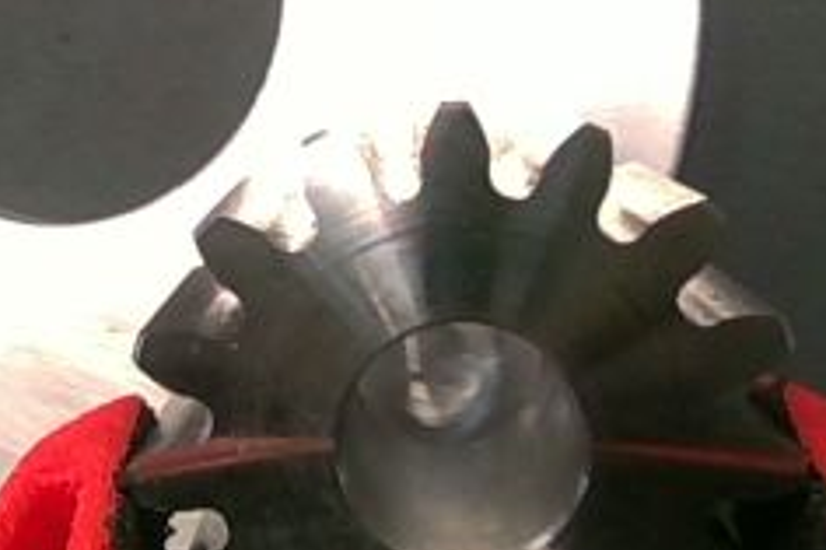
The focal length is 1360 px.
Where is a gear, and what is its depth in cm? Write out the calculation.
Pixel: (537, 467)
Edge pixels: (224, 523), (782, 326)
Size in the image = √((782 - 224)² + (523 - 326)²) = 592 px
Actual size ≈ 3.6 cm
Distance = focal length · actual size / size in the image = 1360 · 3.6 / 592 = 8.3 cm
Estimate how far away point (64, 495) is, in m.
0.082
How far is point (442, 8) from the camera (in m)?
0.140
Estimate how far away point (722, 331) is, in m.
0.082
